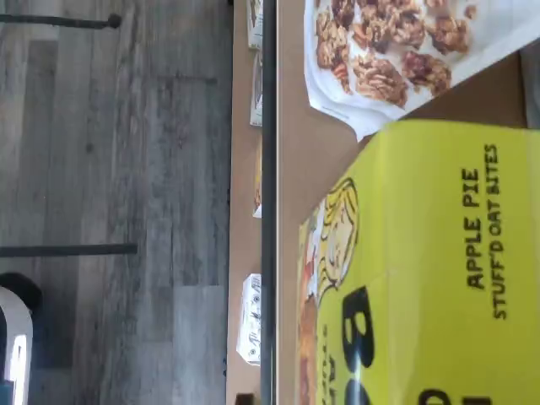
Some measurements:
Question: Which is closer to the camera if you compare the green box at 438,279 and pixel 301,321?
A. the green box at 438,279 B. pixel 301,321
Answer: A.

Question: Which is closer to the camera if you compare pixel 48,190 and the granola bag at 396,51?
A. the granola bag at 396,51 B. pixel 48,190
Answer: A.

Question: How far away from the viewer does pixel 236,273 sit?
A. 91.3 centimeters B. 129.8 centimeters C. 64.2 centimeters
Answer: A.

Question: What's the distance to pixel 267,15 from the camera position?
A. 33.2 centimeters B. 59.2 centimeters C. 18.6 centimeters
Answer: A.

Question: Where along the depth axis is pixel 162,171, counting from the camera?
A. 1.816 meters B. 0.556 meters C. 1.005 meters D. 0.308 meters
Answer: C.

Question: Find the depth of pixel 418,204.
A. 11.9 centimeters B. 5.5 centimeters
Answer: A.

